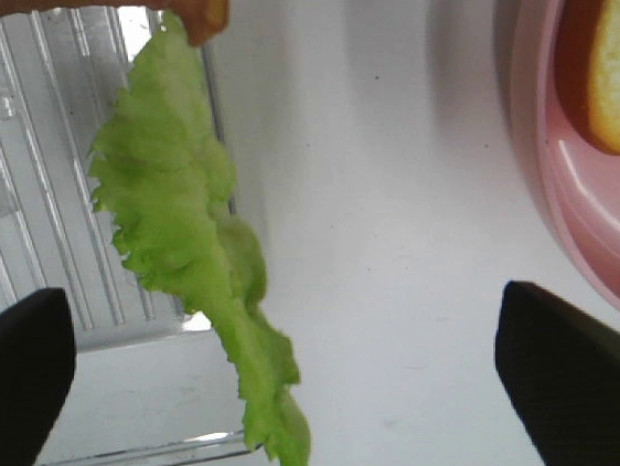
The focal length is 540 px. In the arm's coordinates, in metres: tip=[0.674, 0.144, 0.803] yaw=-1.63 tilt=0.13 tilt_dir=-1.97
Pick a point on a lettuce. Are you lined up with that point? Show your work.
Lettuce: pixel (178, 226)
Spot straight below the gripper: (257, 190)
Gap right in the picture: about -0.027 m
Gap up in the picture: about -0.007 m
Picture right, in the arm's axes = (cos(yaw), sin(yaw)) = (cos(-1.63), sin(-1.63)) = (-0.059, -0.998)
Picture up, in the arm's axes = (-sin(yaw), cos(yaw)) = (0.998, -0.059)
Move = gap right * picture right + gap up * picture up = -0.027 * (-0.059, -0.998) + (-0.007) * (0.998, -0.059) = (-0.005, 0.027) m
Goal = tip + move = (0.674, 0.144) + (-0.005, 0.027) = (0.669, 0.171) m
Length of the move = sqrt((-0.005)^2 + 0.027^2) = 0.027 m
Lined up (within 0.02 m)? 0.027 >= 0.02, so no
